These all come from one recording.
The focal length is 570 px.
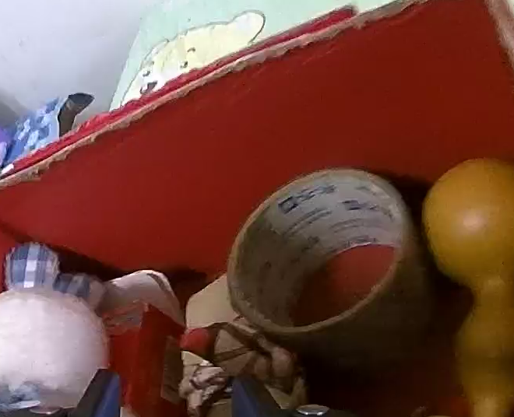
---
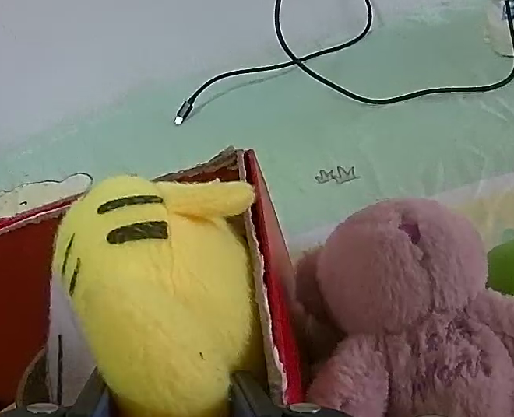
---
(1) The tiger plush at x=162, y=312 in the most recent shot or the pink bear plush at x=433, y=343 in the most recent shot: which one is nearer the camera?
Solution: The tiger plush
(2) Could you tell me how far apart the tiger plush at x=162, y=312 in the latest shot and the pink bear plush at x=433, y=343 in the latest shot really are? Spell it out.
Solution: Ninety-seven millimetres
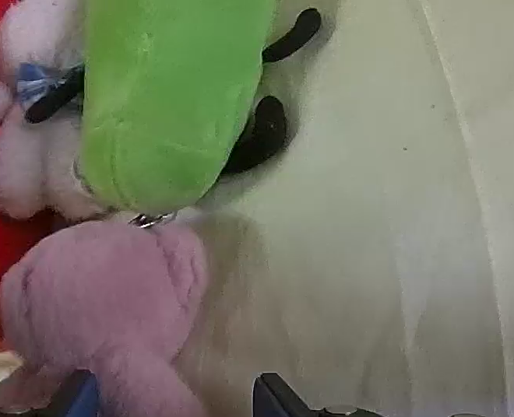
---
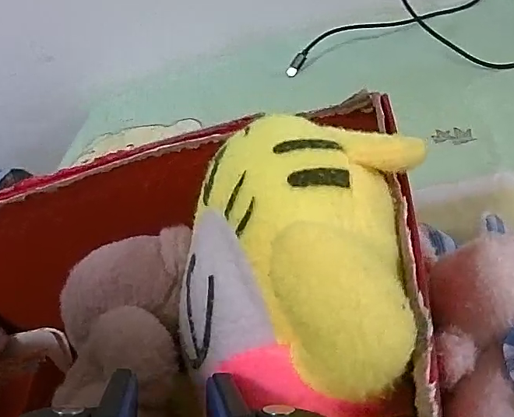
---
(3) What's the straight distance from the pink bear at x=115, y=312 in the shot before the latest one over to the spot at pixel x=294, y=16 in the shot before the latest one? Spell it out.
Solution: One hundred fifty-nine millimetres
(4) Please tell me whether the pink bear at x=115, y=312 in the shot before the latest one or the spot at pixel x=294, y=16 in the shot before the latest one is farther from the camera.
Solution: The spot at pixel x=294, y=16 in the shot before the latest one
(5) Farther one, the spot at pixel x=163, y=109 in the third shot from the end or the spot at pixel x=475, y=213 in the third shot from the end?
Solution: The spot at pixel x=163, y=109 in the third shot from the end
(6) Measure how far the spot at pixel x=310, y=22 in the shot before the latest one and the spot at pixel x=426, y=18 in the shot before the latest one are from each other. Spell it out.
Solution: Forty-nine millimetres
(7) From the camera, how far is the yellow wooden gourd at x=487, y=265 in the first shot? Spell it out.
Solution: Two hundred twenty-one millimetres
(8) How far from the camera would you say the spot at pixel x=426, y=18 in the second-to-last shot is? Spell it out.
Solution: Two hundred three millimetres
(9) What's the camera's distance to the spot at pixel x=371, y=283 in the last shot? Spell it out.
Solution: One hundred thirty-three millimetres
